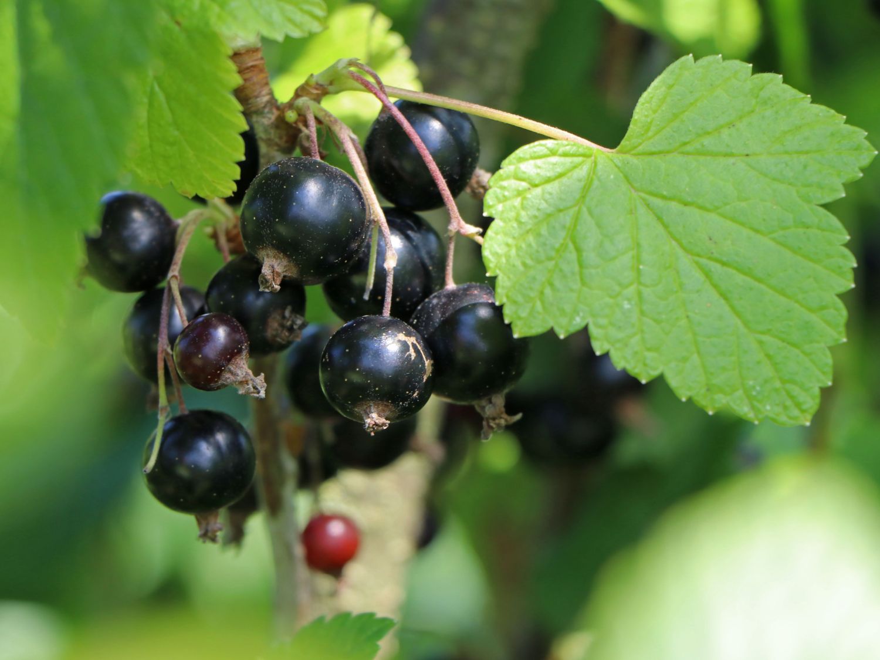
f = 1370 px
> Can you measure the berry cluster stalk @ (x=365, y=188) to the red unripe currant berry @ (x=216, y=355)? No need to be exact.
2 centimetres
